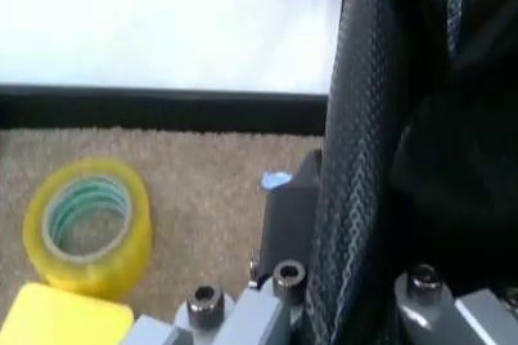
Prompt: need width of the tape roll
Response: 5.2 inches

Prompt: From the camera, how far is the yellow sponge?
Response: 14.8 inches

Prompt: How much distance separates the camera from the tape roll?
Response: 18.7 inches

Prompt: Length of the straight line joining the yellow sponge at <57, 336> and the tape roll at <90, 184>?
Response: 5.6 inches

